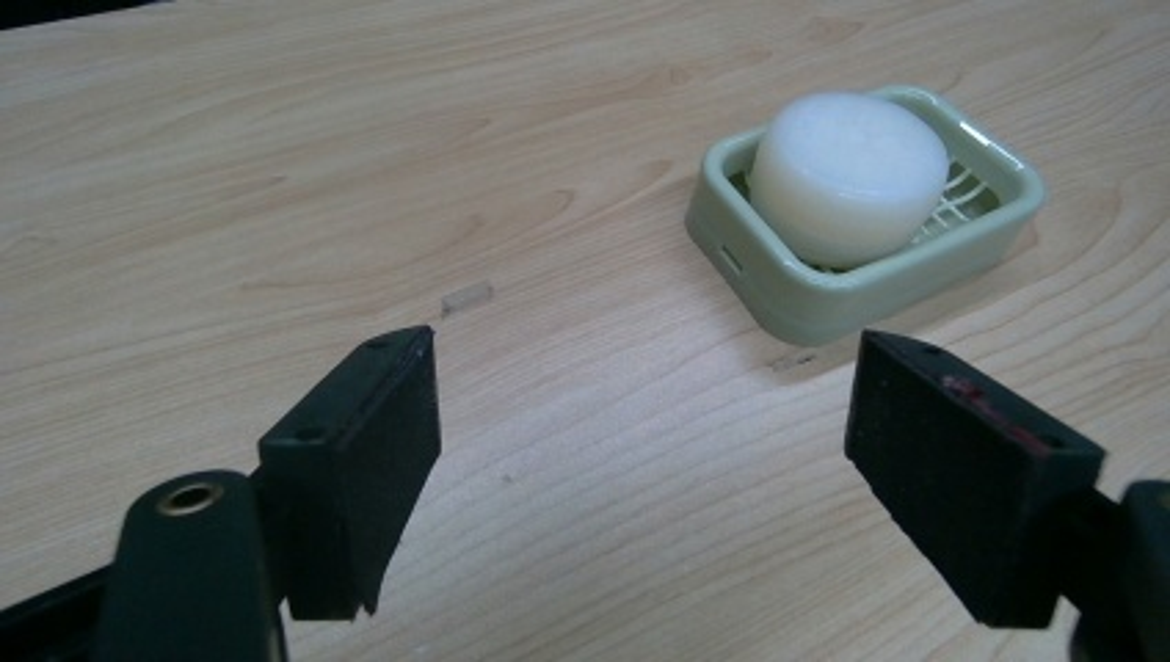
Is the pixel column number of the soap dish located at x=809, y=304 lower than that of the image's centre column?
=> no
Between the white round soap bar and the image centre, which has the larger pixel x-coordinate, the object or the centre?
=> the object
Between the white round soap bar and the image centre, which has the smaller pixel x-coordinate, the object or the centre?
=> the centre
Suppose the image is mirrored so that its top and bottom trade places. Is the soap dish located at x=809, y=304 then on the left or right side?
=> right
